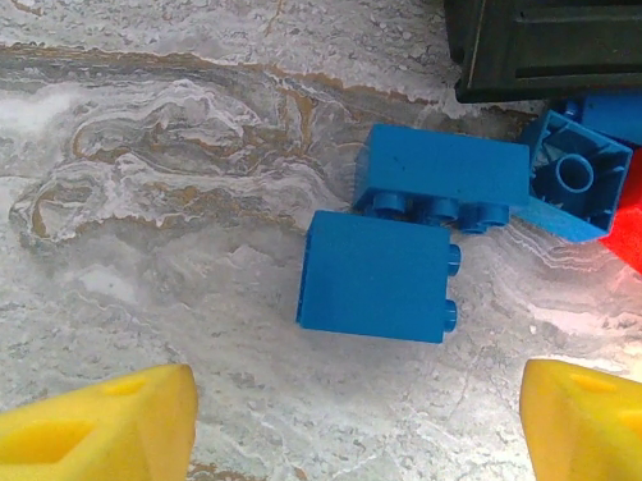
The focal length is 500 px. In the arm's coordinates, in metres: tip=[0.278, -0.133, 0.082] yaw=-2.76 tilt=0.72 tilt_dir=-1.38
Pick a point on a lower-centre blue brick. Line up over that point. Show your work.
Lower-centre blue brick: at (375, 274)
Where the gripper would land: (321, 367)
Offset right in the image ≈ 0.011 m
Offset up in the image ≈ 0.026 m
Image right, in the arm's axes = (cos(yaw), sin(yaw)) = (cos(-2.76), sin(-2.76)) = (-0.928, -0.372)
Image up, in the arm's axes = (-sin(yaw), cos(yaw)) = (0.372, -0.928)
Move = offset right × image right + offset up × image up = 0.011 × (-0.928, -0.372) + 0.026 × (0.372, -0.928) = (-0.001, -0.028) m
Target = tip + move = (0.278, -0.133) + (-0.001, -0.028) = (0.277, -0.161) m
Length of the move = √((-0.001)² + (-0.028)²) = 0.028 m
Already lined up (within 0.02 m)? 0.028 ≥ 0.02, so no
